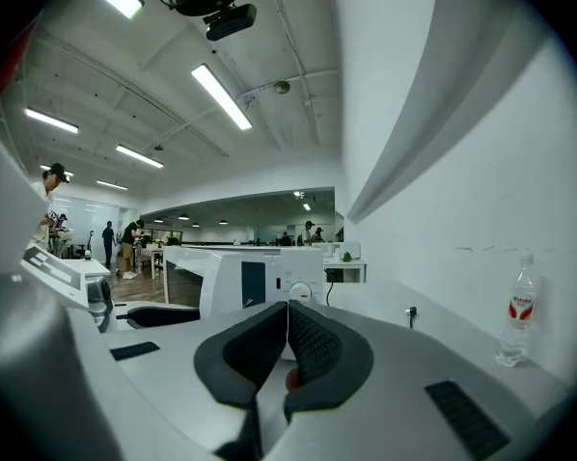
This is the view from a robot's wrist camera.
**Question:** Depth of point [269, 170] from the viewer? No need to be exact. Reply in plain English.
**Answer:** 311 cm, roughly.

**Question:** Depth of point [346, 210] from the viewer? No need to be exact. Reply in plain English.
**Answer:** 233 cm, roughly.

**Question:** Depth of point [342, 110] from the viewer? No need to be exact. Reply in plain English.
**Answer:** 160 cm, roughly.

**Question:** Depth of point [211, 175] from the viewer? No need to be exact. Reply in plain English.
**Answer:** 361 cm, roughly.

